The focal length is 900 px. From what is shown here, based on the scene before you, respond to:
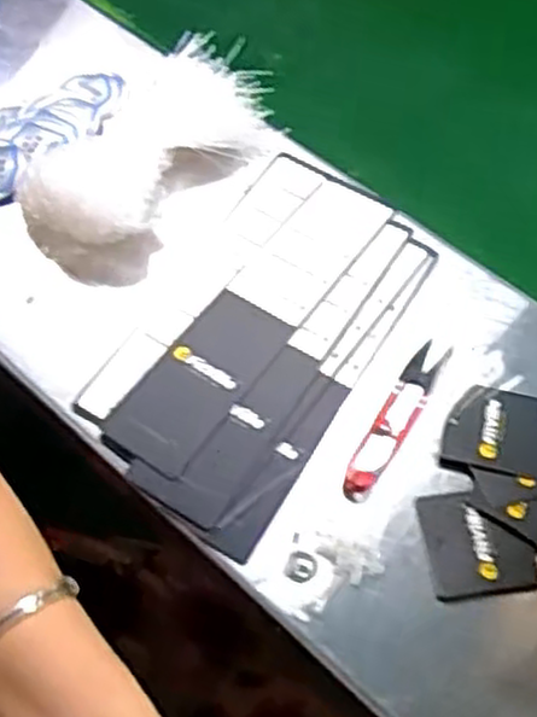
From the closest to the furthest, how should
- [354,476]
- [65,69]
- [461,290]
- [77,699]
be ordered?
[77,699], [354,476], [461,290], [65,69]

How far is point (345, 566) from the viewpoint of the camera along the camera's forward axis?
44.8cm

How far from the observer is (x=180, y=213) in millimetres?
566

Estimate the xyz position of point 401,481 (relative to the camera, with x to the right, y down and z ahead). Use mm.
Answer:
(68, 62, 468)

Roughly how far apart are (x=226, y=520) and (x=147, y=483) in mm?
44

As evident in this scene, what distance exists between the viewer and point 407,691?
42.1cm

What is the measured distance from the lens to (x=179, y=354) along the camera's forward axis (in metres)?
0.50

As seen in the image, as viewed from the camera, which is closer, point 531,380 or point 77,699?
point 77,699

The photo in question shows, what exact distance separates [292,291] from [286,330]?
0.087 feet

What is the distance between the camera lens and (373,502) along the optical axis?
18.13 inches

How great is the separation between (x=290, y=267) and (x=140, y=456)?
143 mm

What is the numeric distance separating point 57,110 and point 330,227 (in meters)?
0.20

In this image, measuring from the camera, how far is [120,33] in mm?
649

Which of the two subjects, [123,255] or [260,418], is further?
[123,255]

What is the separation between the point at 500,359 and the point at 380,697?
0.19m

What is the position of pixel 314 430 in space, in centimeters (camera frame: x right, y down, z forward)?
(2.4, 3.8, 48.3)

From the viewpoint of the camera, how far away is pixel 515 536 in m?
0.45

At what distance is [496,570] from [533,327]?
14.7cm

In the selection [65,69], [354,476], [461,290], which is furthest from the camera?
[65,69]

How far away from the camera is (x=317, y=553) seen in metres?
0.45

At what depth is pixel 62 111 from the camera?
0.60 m

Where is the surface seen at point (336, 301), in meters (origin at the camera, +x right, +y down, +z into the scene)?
(0.039, -0.033, 0.515)

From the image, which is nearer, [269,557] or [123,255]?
[269,557]
